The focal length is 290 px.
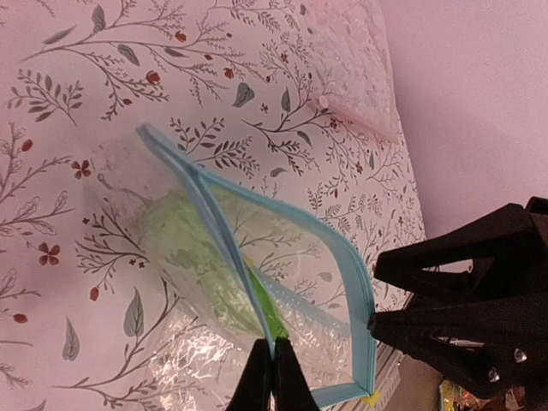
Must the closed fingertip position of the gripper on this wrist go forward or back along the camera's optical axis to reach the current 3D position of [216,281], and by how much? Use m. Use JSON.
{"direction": "forward", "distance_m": 0.104}

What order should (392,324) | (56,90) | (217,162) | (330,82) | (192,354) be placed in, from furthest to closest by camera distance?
(330,82) > (217,162) > (192,354) > (56,90) > (392,324)

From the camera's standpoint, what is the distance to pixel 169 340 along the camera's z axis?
0.174 metres

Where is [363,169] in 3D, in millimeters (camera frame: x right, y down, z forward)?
(132, -45, 403)

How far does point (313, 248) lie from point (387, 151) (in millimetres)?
280

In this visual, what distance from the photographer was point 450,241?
113mm

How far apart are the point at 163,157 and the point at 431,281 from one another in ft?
0.603

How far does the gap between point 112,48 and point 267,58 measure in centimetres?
16.8

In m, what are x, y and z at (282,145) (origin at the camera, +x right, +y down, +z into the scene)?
(0.012, -0.056, 0.285)

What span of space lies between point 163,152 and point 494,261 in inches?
8.24

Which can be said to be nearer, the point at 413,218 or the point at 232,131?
the point at 232,131

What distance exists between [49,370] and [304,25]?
456mm

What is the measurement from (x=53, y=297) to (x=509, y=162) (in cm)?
74.3

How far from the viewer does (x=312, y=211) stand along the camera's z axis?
0.302m

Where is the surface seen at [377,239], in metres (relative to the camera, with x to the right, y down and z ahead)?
(0.154, 0.055, 0.404)

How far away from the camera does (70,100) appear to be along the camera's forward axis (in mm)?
148

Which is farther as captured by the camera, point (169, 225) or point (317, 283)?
point (317, 283)

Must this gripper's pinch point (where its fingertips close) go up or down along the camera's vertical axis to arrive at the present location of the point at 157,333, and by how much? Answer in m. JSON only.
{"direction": "down", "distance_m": 0.035}

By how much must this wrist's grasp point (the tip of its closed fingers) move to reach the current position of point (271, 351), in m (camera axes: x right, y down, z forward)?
(0.000, -0.003, -0.007)

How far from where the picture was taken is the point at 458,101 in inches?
20.75

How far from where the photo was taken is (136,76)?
183 mm

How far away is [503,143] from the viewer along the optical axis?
0.482 m

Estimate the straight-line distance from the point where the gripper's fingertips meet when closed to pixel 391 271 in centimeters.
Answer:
6.9

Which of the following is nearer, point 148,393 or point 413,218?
point 148,393

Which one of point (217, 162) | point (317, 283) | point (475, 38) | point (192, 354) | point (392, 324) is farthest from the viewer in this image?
point (475, 38)

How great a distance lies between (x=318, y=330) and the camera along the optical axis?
28.3 centimetres

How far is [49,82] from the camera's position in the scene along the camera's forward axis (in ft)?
0.450
